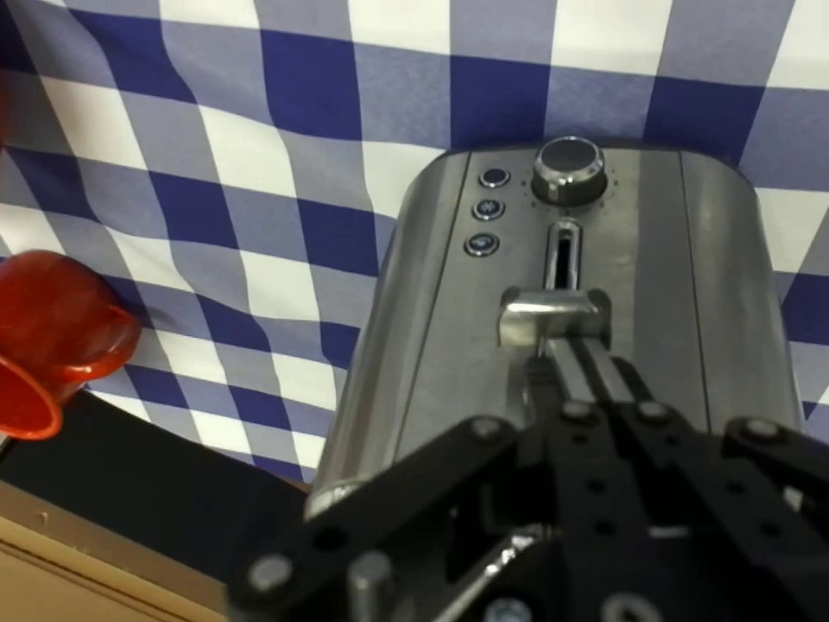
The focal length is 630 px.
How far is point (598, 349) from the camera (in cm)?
15.9
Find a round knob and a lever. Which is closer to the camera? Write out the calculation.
Round knob: at (569, 171), depth ≈ 21.2 cm
Lever: at (551, 315), depth ≈ 16.7 cm
Comparison: 16.7 < 21.2
Closer to the camera: lever
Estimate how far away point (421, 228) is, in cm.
22.5
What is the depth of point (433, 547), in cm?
10.5
